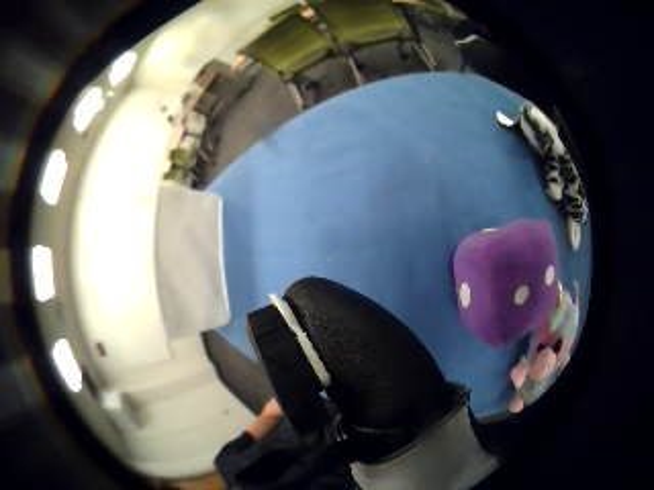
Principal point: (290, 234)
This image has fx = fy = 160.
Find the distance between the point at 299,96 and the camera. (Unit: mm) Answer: Looks like 949 mm.
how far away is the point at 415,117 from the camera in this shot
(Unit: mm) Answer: It's about 132 mm away.
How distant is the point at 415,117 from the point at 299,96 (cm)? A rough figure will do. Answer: Roughly 121 cm.
